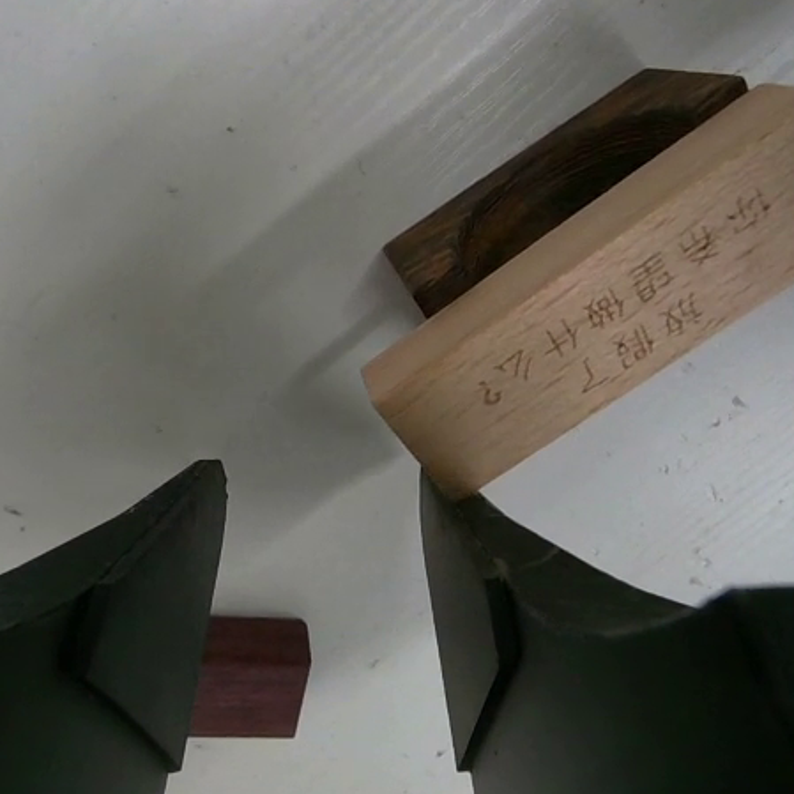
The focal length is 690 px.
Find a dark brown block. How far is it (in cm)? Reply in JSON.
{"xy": [577, 161], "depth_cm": 12.0}
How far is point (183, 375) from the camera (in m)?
0.144
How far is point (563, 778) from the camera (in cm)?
6.1
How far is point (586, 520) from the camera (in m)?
0.178
